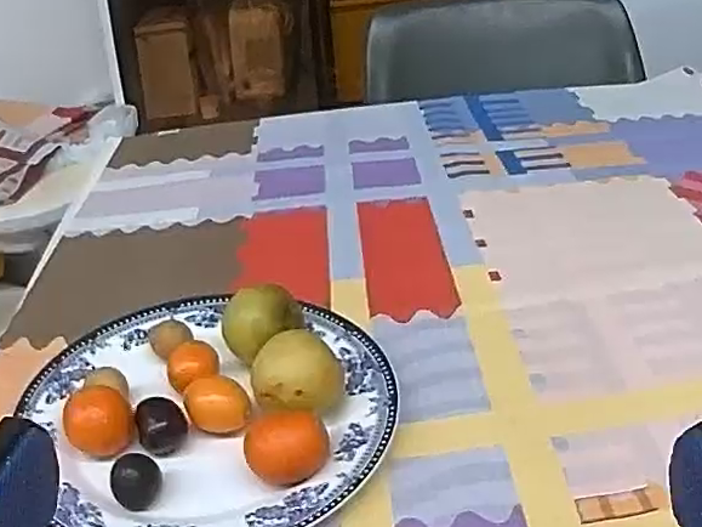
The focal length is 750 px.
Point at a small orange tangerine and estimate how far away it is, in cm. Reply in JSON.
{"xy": [287, 442], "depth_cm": 33.9}
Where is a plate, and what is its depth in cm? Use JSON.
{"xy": [213, 509], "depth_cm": 33.6}
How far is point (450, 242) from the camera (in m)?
0.57
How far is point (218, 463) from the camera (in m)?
0.37
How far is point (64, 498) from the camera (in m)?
0.33
